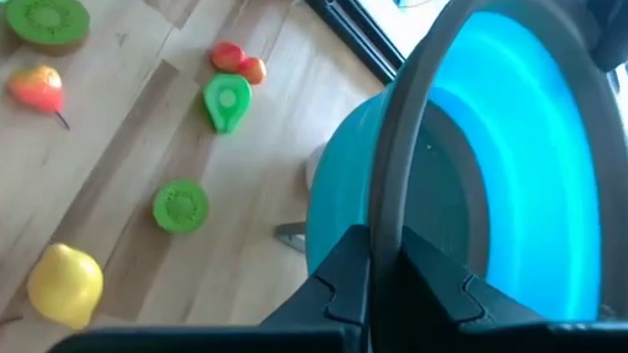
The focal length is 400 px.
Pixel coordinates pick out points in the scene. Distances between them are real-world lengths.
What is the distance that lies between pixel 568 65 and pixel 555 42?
0.02 metres

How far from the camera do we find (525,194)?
0.708ft

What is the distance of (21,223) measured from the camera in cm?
30.7

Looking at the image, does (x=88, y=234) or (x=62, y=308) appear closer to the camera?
(x=62, y=308)

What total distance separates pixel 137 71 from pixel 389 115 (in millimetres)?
347

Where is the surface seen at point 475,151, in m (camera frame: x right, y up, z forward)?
(0.088, 0.013, 0.208)

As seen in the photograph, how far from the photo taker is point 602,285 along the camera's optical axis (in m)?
0.20

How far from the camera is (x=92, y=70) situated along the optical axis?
0.36 m

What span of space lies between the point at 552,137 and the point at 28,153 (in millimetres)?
361

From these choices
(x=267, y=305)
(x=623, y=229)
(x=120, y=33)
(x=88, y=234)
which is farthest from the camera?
(x=267, y=305)

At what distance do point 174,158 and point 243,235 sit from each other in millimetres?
107

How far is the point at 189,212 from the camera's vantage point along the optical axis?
0.36m

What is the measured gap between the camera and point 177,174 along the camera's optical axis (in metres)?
0.40

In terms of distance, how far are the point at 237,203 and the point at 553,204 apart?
1.019ft

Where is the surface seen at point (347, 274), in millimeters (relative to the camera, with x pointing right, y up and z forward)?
(6, -18, 73)

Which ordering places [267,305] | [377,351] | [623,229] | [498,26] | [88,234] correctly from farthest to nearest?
[267,305] > [88,234] > [623,229] > [498,26] > [377,351]

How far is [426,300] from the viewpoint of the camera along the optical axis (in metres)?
0.07

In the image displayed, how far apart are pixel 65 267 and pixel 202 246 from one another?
5.01 inches

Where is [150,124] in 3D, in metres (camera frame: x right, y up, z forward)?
(-0.152, 0.049, 0.384)

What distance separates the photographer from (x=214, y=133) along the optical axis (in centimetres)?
43.0

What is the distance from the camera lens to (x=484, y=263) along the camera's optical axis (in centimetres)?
21.2

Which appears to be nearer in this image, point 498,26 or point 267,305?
point 498,26

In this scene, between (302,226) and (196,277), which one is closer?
(196,277)
